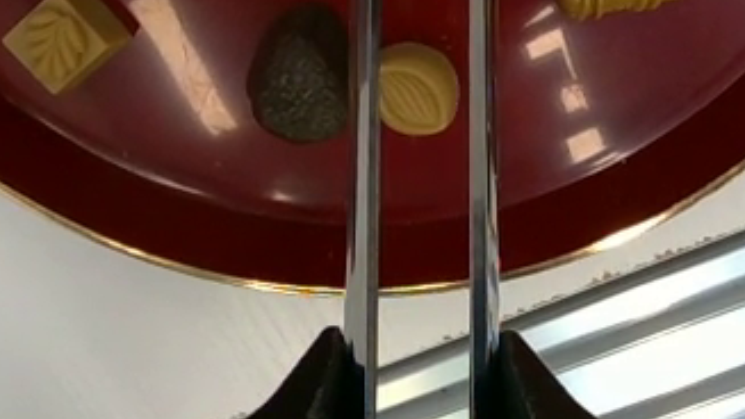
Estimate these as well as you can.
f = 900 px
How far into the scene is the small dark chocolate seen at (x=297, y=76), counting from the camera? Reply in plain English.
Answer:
The estimated depth of the small dark chocolate seen at (x=297, y=76) from the camera is 22.1 centimeters.
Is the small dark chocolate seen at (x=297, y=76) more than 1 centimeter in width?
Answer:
Yes.
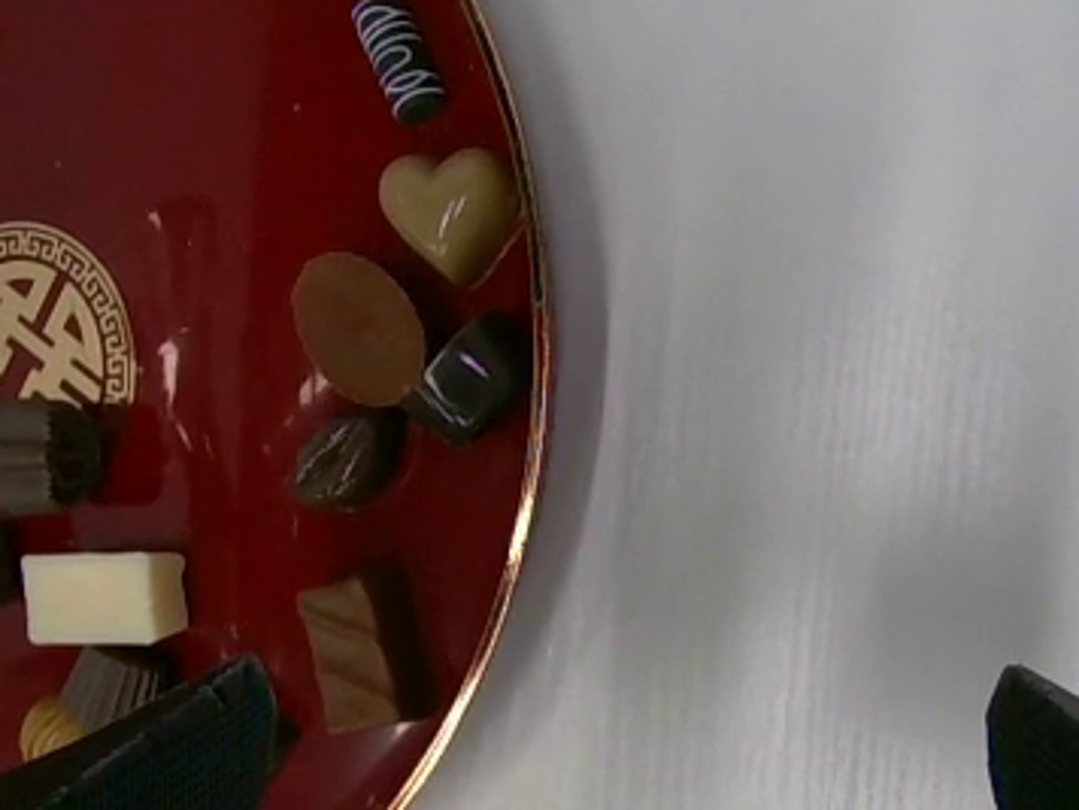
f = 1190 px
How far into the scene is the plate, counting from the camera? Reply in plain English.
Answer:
The estimated depth of the plate from the camera is 27.4 centimeters.
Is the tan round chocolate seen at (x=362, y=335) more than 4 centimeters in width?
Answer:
No.
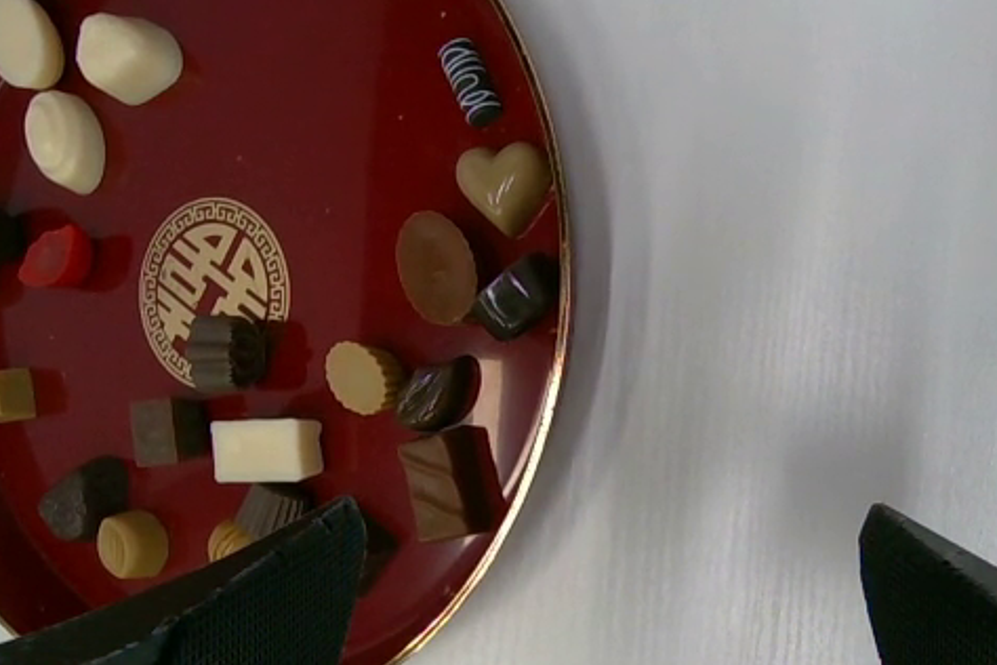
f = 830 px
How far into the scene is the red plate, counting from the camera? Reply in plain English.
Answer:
The estimated depth of the red plate from the camera is 28.2 centimeters.
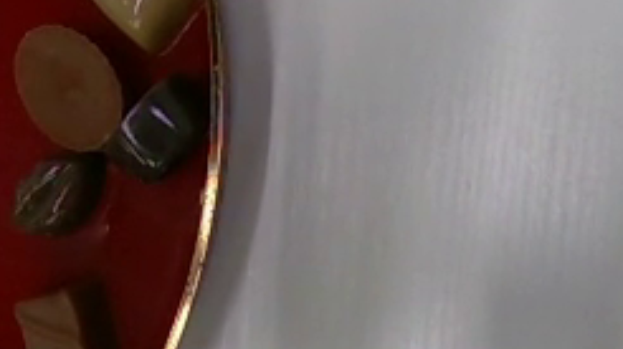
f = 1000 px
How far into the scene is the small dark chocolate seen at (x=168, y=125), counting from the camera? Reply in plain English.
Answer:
The estimated depth of the small dark chocolate seen at (x=168, y=125) from the camera is 23.5 centimeters.
